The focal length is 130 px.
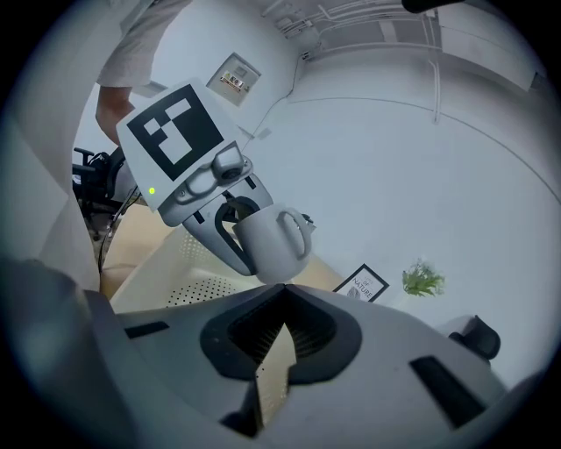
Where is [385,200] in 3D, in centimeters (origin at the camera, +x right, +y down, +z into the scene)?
(65.7, -13.4, 71.8)

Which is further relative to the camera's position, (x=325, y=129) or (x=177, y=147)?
(x=325, y=129)

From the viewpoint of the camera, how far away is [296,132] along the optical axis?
1279mm

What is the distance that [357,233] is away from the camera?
0.801 meters

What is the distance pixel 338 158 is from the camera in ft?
3.156

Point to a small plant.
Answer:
[423,279]

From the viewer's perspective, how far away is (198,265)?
12.81 inches

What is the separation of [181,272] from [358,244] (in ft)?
2.977

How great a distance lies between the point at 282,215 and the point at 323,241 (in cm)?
85.7

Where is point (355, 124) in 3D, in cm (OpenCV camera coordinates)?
(62.5, -82.7, 90.2)

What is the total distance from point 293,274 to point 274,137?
5.642 ft

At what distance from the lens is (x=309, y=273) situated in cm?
65.7

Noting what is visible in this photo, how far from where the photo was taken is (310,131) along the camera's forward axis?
1.175 m

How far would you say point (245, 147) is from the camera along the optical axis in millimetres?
1752

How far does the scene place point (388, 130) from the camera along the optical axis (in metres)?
0.721

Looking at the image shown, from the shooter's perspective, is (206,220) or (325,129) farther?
(325,129)

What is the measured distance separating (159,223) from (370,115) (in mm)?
1568

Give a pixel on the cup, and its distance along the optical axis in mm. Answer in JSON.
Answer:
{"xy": [267, 242], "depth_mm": 143}

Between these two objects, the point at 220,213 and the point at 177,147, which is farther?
the point at 220,213
